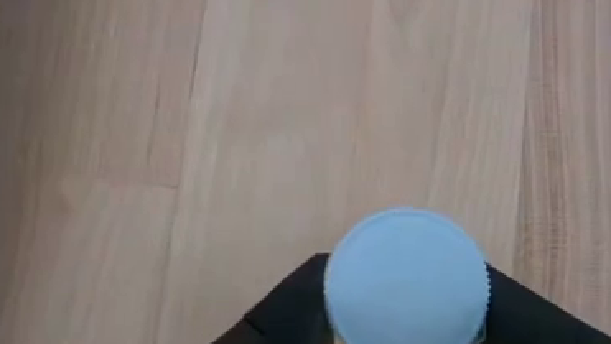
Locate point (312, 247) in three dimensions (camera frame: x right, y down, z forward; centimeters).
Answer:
(0.2, 2.1, 14.7)

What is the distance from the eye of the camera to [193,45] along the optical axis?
15.8 cm

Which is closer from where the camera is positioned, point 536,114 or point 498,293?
point 498,293

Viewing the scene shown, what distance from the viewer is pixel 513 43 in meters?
0.152

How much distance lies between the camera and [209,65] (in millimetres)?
157

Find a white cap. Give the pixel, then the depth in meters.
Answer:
(405, 292), 0.086 meters

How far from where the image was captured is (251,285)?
0.480ft

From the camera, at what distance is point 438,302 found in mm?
84

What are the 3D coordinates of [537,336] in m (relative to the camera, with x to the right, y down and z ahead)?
(0.031, 0.022, 0.067)

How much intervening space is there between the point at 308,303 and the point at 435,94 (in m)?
0.090

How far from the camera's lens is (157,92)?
15.7 cm

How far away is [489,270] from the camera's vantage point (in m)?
0.092

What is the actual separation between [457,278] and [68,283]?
112 mm

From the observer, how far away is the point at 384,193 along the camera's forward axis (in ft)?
0.484

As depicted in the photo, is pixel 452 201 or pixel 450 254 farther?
pixel 452 201
